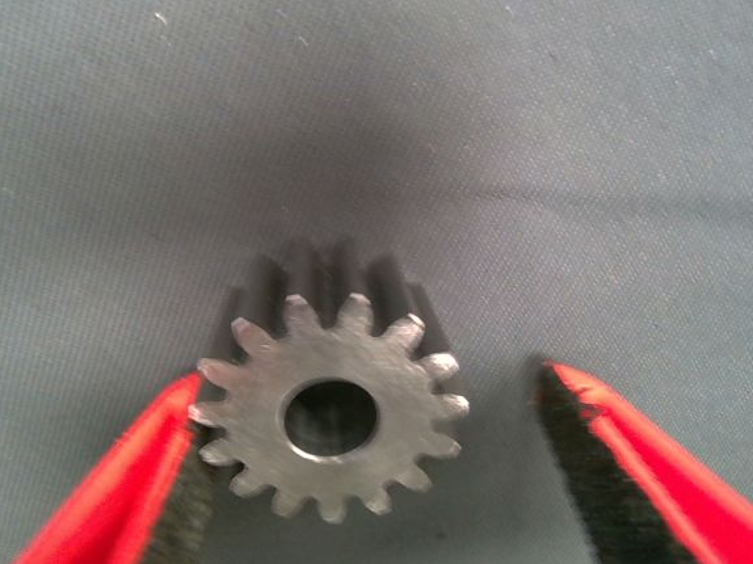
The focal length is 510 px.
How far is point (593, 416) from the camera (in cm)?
8.2
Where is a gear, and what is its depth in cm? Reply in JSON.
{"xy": [328, 413], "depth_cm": 8.4}
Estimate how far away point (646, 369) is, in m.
0.100
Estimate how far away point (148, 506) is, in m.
0.067
